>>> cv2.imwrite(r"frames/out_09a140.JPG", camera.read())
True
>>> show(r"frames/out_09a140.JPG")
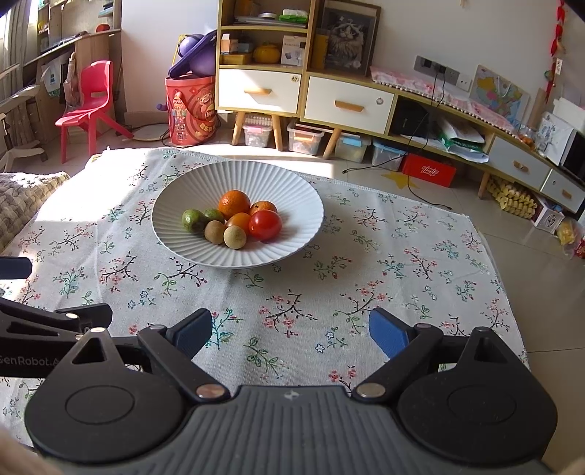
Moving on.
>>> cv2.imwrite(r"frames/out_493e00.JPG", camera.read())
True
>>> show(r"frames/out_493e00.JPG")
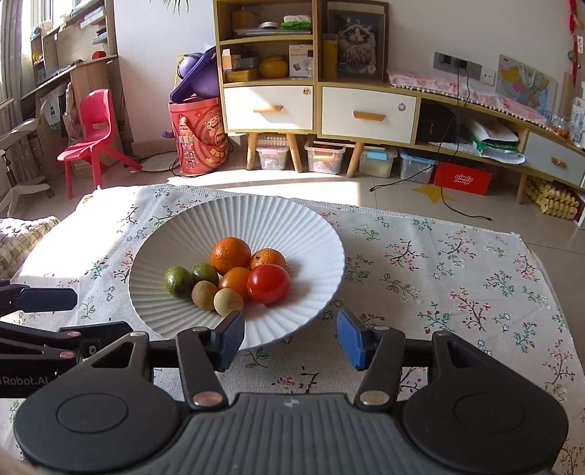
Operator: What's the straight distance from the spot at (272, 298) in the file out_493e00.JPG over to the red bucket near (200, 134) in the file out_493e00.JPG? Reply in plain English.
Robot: Around 112.0 centimetres.
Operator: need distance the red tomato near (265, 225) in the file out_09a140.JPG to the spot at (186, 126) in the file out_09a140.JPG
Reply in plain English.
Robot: About 113.4 centimetres, straight-line.
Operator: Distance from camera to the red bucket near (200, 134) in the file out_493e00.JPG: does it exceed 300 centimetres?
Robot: no
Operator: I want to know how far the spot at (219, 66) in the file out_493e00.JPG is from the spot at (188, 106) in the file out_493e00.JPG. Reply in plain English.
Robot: About 22.6 centimetres apart.
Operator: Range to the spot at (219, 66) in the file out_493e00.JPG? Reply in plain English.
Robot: 94.8 centimetres.
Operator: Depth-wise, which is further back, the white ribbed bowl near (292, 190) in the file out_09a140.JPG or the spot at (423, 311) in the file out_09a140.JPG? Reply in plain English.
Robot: I think the white ribbed bowl near (292, 190) in the file out_09a140.JPG.
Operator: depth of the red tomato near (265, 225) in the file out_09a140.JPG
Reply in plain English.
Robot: It's roughly 29.6 centimetres from the lens.
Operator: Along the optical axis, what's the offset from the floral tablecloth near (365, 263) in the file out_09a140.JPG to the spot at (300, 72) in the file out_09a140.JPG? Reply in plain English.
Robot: Roughly 61.1 centimetres farther from the camera.
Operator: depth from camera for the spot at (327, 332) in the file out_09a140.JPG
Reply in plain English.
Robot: 25.8 centimetres or so.
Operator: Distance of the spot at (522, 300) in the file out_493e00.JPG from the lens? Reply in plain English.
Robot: 25.5 centimetres or so.
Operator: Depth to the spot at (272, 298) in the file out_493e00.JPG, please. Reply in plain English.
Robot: Depth: 23.3 centimetres.
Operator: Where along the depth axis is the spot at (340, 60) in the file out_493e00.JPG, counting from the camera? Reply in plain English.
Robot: It's roughly 106.0 centimetres from the lens.
